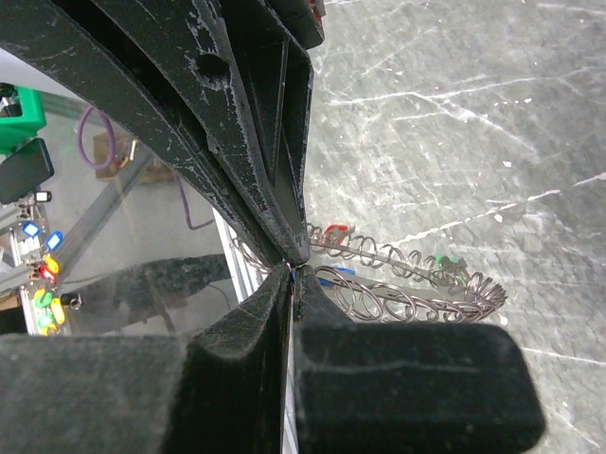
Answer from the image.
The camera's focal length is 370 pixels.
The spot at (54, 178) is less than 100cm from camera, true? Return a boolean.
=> true
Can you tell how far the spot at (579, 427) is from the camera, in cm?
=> 38
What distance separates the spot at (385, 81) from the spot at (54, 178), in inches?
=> 25
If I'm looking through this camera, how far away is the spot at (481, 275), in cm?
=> 41
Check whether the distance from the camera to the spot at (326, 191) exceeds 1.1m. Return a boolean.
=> false
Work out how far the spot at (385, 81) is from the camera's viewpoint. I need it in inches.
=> 18
